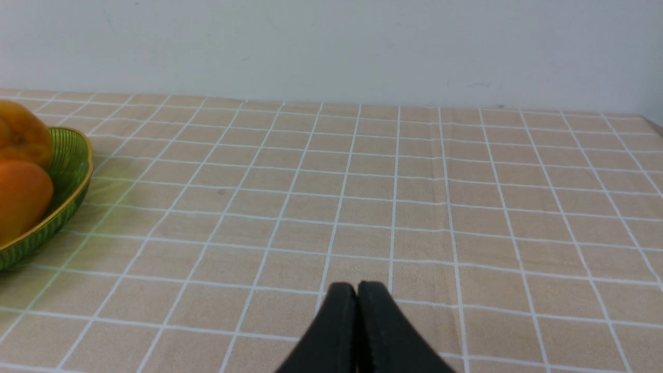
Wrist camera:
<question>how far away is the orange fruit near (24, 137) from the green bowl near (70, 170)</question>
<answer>Approximately 4.6 centimetres</answer>
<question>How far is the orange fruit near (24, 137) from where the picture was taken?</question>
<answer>Approximately 38.4 centimetres</answer>
